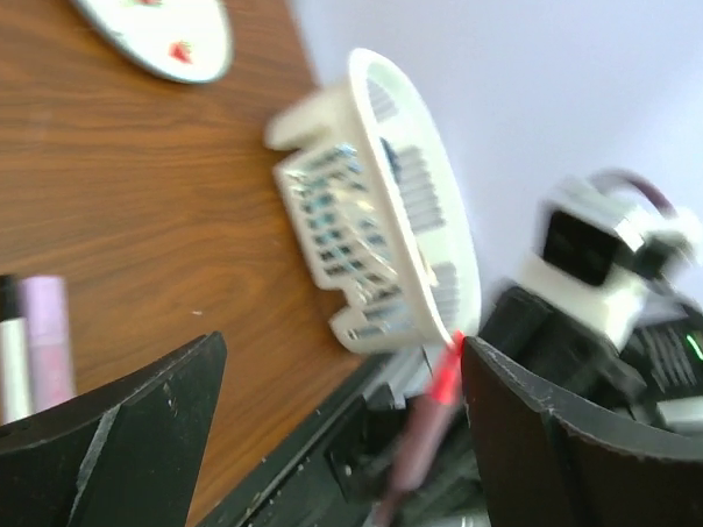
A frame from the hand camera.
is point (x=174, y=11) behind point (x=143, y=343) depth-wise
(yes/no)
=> Yes
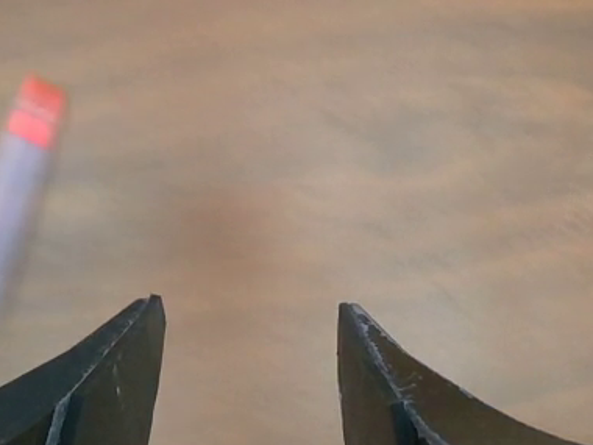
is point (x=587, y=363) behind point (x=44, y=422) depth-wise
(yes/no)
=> Yes
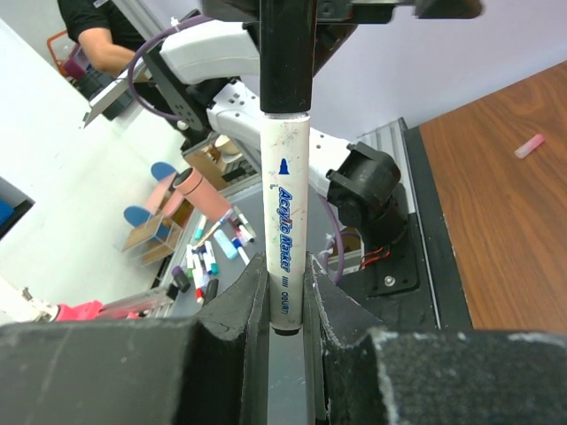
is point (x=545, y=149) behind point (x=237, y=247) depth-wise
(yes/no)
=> No
